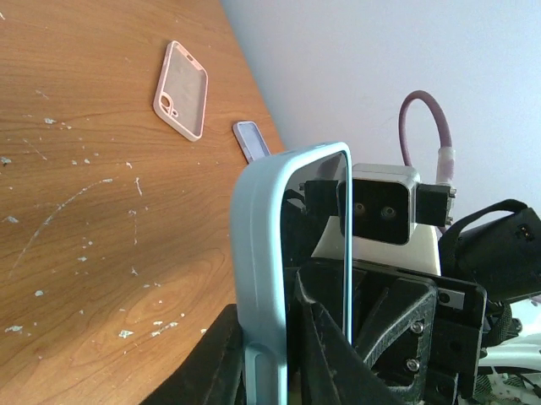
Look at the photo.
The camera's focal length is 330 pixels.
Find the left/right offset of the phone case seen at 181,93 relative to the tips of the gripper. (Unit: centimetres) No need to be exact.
Looks like 13 cm to the left.
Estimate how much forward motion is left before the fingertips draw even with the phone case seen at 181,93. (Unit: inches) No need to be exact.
Estimated 16 in.
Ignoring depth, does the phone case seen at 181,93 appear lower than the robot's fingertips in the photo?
No.
